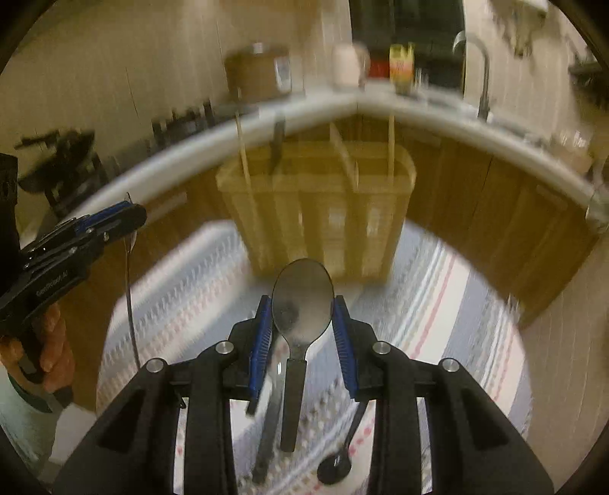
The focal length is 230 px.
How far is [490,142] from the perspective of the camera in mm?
477

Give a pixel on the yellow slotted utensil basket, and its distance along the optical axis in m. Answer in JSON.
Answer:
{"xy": [324, 213], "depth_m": 0.207}

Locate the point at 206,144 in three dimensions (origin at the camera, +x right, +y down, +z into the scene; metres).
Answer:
(-0.213, -0.228, 0.448)

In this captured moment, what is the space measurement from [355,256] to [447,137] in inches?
24.94

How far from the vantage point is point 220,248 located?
36.6 centimetres

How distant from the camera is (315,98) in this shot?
740 millimetres

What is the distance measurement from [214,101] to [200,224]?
0.723 metres

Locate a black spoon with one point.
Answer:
(335, 463)

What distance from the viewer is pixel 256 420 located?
193 millimetres

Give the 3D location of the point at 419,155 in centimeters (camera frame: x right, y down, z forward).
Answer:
(40.3, -32.1, 69.9)

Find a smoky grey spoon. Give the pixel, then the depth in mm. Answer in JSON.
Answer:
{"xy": [303, 301], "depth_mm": 120}

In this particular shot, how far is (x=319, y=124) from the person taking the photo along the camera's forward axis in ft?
2.141

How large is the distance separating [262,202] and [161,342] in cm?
23.6

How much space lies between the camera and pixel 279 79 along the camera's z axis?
2.260ft

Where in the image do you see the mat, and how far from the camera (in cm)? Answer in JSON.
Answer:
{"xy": [438, 305], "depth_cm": 25.2}

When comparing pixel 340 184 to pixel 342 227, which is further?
pixel 342 227

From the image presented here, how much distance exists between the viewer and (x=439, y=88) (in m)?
0.895

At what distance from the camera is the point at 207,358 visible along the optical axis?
69mm

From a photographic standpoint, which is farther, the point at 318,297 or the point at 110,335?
the point at 110,335

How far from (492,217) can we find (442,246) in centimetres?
53.7

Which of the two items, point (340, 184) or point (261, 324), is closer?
point (261, 324)
